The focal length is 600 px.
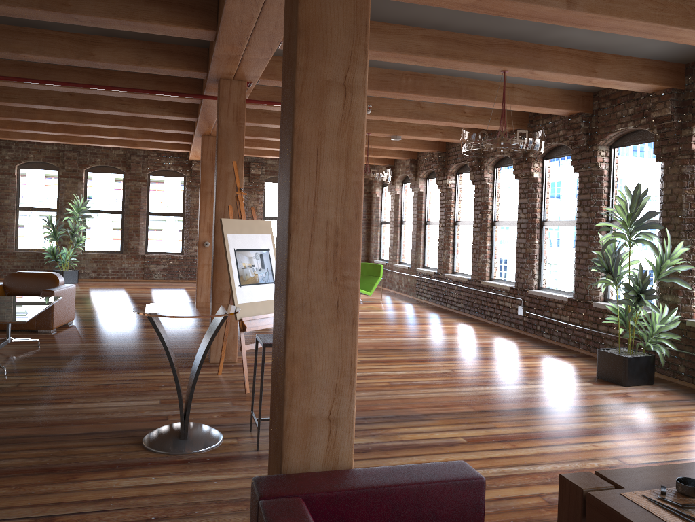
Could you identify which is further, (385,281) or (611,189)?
(385,281)

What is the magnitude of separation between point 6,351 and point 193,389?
3912 millimetres

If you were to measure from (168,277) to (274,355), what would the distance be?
1346 cm

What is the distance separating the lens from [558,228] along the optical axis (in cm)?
875

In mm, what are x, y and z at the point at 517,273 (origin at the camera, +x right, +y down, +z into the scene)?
(2673, 634, 9453)

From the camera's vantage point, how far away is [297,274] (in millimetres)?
2284

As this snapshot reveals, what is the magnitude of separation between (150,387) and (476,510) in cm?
399

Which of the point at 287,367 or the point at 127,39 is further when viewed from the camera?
the point at 127,39

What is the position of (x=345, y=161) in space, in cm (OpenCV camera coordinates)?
(-1, -28, 233)

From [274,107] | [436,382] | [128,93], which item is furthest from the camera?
[274,107]

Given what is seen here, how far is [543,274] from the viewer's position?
9063 millimetres

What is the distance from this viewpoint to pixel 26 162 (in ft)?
47.0

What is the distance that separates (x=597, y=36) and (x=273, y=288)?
3904 millimetres

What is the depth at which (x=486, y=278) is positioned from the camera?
416 inches

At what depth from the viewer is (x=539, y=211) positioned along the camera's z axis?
9154mm

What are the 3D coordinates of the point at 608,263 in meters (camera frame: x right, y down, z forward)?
(2.72, 0.31, 6.26)

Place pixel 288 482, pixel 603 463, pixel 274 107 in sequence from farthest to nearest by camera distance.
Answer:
pixel 274 107 > pixel 603 463 > pixel 288 482

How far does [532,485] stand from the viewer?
11.9 feet

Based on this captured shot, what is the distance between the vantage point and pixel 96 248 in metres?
14.9

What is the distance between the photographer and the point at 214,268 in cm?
651

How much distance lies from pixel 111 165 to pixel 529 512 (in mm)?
13740

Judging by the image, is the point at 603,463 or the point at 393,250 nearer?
the point at 603,463

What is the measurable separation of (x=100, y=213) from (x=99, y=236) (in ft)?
1.94
